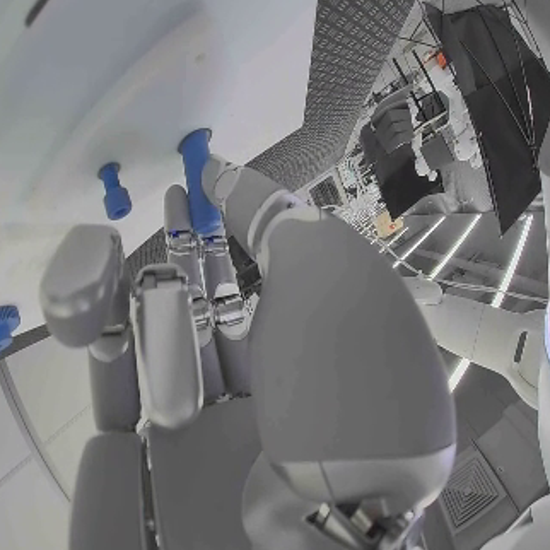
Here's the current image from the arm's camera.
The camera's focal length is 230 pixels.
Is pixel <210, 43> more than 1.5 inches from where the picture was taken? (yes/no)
yes
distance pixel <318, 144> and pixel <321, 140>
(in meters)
approximately 0.009 meters
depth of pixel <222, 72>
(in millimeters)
approximately 84 millimeters
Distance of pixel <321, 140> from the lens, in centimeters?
approximately 29.1 centimeters
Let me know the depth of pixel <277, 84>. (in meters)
approximately 0.117 meters
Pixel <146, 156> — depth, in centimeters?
approximately 9.8 centimeters
